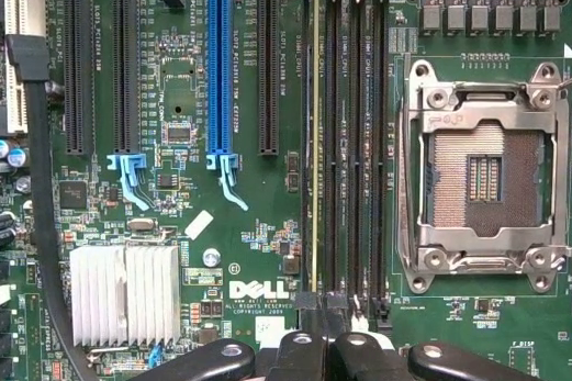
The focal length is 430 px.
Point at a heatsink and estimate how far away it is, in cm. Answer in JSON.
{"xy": [124, 292], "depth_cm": 18.7}
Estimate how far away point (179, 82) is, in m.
0.19
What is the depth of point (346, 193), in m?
0.19
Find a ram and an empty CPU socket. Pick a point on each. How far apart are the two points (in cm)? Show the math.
Ram: at (316, 144), depth ~ 18.8 cm
Empty CPU socket: at (483, 177), depth ~ 19.1 cm
Offset in the image plane ~ 7.6 cm
Depth offset = 19.1 - 18.8 = 0.3 cm
Straight-line distance = sqrt(offset in the image plane**2 + depth offset**2) = sqrt(7.6**2 + 0.3**2) = 7.6 cm
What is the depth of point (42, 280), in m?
0.19
